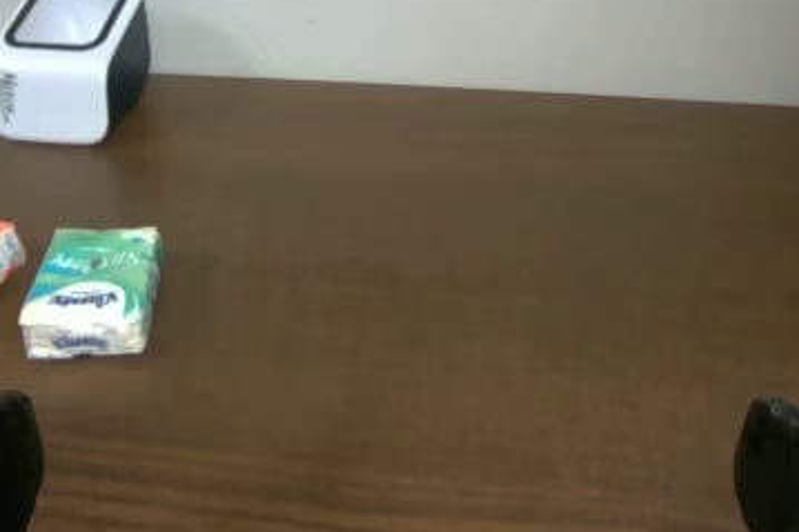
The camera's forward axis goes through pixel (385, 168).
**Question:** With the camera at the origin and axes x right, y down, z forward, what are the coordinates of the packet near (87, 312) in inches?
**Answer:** (-5.2, 2.5, 12.7)

